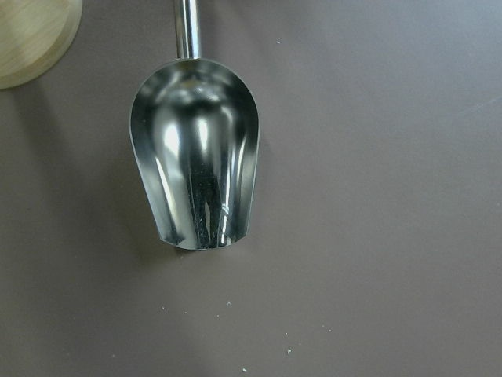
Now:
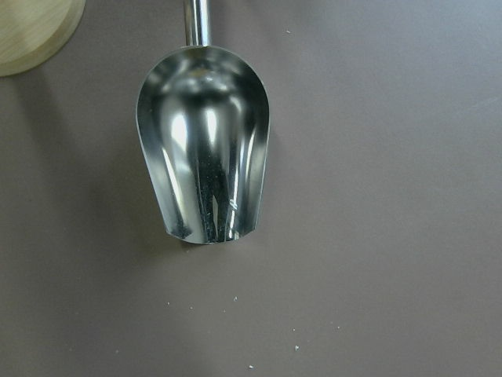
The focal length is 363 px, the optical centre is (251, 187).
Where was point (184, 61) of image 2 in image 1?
[176, 73]
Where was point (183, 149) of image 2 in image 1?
[175, 157]
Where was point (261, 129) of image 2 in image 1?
[251, 138]
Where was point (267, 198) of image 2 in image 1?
[258, 204]
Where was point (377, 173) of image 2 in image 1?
[366, 178]
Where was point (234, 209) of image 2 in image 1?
[226, 214]
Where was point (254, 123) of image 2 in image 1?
[244, 132]
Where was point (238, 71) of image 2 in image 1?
[229, 82]
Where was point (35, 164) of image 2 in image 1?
[33, 173]
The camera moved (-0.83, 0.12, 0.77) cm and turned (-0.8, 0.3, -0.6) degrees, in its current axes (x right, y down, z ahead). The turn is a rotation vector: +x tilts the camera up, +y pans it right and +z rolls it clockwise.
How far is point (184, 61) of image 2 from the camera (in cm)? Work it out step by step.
Match in image 1: (176, 73)
Lens distortion: small
Corrected for the turn = (176, 73) rotated by (0.8, -0.3, 0.6) degrees = (175, 66)
Disparity in x = 175 - 184 = -9 px, too small to triangulate
Depth by eye: about 25.4 cm
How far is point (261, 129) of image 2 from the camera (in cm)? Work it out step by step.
Match in image 1: (251, 138)
Lens distortion: small
Corrected for the turn = (251, 138) rotated by (0.8, -0.3, 0.6) degrees = (250, 133)
Disparity in x = 250 - 261 = -11 px
Pixels from centre = 250 - 251 = -1 px
Depth = (focal length * move right - pixels from centre * move ahead) / disparity = (363 * (-0.83) - (-1) * 0.77) / (-11) = (-301.29 - (-0.77)) / (-11) = -300.52 / (-11) = 27.3 cm
